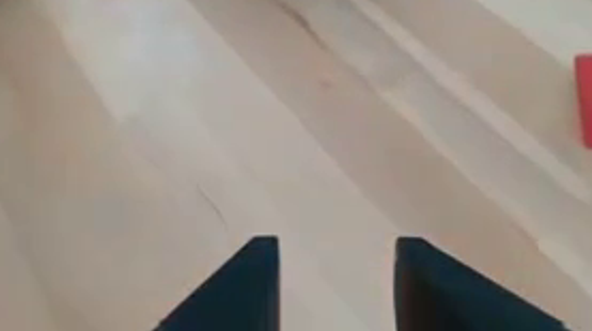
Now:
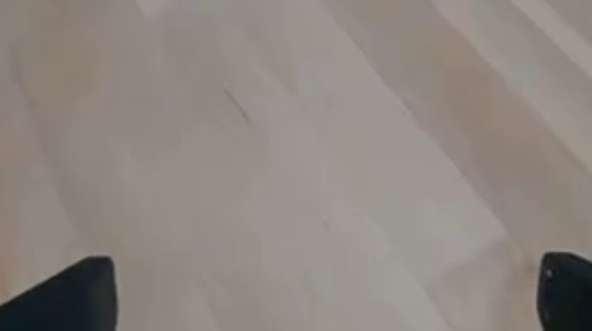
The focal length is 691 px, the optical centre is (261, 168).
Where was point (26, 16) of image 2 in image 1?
[1, 123]
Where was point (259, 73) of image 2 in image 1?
[226, 168]
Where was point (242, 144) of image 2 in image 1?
[213, 235]
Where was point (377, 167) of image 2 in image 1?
[341, 250]
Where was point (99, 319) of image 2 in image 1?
on the gripper
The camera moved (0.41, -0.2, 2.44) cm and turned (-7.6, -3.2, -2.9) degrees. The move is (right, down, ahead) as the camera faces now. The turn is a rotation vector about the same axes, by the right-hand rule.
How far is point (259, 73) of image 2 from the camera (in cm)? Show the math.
In image 1: (226, 168)
Lens distortion: small
Without the rotation = (226, 168) rotated by (7.6, 3.2, 2.9) degrees = (267, 75)
Shift in x = 267 - 259 = 8 px, too small to triangulate
Estimated depth ≈ 38.7 cm
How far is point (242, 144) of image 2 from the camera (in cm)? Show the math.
In image 1: (213, 235)
Lens distortion: small
Without the rotation = (213, 235) rotated by (7.6, 3.2, 2.9) degrees = (251, 142)
Shift in x = 251 - 242 = 9 px, too small to triangulate
Estimated depth ≈ 36.9 cm
